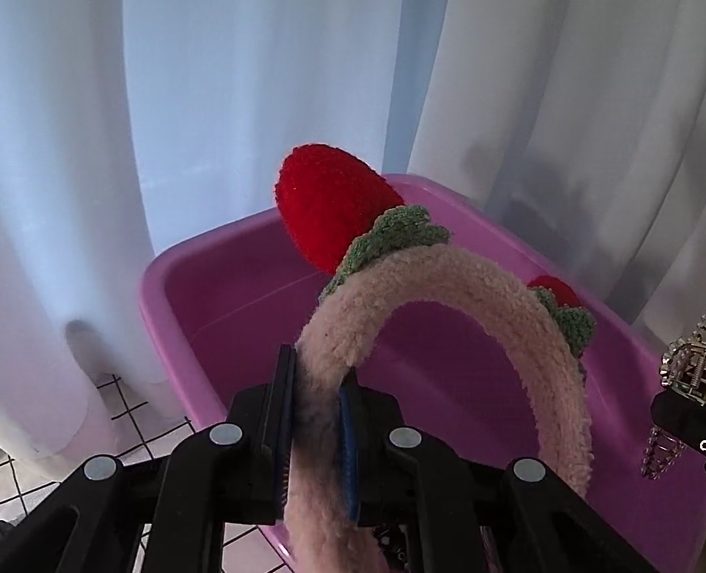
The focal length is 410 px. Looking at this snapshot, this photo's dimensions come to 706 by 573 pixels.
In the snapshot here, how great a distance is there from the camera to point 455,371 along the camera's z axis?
379 mm

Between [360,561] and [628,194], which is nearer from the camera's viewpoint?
[360,561]

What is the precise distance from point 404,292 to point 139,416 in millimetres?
315

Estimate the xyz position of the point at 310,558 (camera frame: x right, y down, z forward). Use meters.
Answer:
(-0.009, 0.073, 0.090)

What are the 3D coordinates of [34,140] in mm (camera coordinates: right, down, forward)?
(-158, -71, 146)

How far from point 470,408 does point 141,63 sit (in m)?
0.395

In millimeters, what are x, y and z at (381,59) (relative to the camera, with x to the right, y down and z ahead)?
(23, -160, 255)

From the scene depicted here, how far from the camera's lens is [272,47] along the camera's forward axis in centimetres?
23.5

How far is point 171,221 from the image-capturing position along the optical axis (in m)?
0.280

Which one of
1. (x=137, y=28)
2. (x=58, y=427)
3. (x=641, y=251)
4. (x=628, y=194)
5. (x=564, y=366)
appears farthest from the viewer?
(x=641, y=251)

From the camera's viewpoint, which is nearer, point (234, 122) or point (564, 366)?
point (564, 366)

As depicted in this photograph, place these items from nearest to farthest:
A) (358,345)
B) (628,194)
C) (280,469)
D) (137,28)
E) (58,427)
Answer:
(280,469)
(358,345)
(137,28)
(58,427)
(628,194)

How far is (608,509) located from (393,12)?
42.9 centimetres

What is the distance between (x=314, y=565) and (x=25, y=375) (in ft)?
0.679

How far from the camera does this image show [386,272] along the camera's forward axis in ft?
0.407

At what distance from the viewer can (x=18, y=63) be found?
0.379 feet

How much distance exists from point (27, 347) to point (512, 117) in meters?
0.387

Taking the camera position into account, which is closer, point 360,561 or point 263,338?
point 360,561

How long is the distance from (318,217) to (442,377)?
0.297 meters

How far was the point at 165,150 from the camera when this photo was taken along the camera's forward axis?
0.239 m

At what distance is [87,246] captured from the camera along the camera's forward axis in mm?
194

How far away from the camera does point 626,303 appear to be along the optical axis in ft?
1.042

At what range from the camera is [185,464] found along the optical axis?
6.8 centimetres
